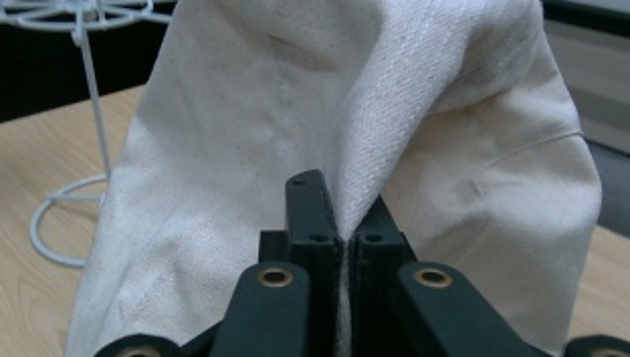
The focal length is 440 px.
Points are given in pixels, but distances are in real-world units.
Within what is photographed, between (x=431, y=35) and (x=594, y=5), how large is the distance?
1.290m

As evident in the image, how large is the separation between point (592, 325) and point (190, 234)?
37.3 centimetres

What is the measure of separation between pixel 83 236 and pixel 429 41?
1.276ft

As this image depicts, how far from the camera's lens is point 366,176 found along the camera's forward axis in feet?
0.299

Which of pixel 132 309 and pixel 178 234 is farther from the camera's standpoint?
pixel 178 234

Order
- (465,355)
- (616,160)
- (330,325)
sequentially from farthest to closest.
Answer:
(616,160), (330,325), (465,355)

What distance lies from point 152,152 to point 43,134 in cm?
45.9

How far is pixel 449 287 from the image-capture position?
6.9 centimetres

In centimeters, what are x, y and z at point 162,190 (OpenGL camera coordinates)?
(-5.8, -0.5, -16.4)

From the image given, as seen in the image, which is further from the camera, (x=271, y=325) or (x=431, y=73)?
(x=431, y=73)

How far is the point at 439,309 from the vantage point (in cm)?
6.3

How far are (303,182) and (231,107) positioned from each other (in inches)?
2.53

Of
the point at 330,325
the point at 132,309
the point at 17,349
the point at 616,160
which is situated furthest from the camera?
the point at 616,160

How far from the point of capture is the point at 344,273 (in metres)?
0.085

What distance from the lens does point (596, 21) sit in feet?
3.503

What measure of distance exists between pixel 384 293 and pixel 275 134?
93 millimetres

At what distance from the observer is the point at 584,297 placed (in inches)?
16.03

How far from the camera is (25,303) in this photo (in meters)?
0.328

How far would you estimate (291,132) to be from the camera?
0.525ft

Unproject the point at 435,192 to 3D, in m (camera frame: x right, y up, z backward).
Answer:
(0.043, -0.005, -0.160)

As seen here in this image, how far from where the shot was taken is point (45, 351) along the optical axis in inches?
11.71

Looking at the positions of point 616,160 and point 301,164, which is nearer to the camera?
point 301,164

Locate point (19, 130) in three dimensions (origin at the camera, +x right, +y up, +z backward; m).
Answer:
(-0.376, 0.062, -0.533)
